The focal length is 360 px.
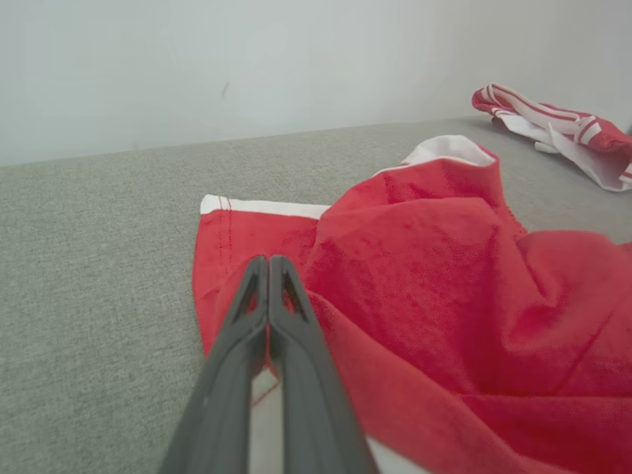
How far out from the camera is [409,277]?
15.5cm

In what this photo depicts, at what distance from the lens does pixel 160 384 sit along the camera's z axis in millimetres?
137

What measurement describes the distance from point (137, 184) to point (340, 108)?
419 mm

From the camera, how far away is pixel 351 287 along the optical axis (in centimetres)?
15.4

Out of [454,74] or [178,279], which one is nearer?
[178,279]

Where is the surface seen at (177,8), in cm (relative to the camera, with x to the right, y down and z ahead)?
(-15.9, -26.3, 40.4)

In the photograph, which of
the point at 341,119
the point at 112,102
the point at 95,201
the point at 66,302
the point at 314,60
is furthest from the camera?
the point at 341,119

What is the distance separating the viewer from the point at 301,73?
1.746 feet

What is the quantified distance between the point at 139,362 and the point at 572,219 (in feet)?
1.14

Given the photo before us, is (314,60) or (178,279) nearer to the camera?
(178,279)

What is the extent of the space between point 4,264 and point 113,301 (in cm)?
6.7

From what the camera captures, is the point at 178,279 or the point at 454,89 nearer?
the point at 178,279

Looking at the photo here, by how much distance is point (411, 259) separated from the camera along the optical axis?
15.8cm

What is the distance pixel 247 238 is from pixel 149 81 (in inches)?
12.93

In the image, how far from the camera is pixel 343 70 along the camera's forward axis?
56.5cm

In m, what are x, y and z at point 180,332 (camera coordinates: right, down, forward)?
(-0.062, 0.044, 0.158)

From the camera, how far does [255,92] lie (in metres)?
0.51

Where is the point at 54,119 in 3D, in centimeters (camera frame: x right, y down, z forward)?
(-30.8, -14.2, 39.0)

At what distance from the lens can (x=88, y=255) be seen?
0.18 meters

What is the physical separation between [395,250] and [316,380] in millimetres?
100

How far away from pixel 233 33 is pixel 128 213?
333 mm

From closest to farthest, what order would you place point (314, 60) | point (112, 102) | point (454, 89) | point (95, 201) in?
1. point (95, 201)
2. point (112, 102)
3. point (314, 60)
4. point (454, 89)

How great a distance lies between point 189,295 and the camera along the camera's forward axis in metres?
0.18
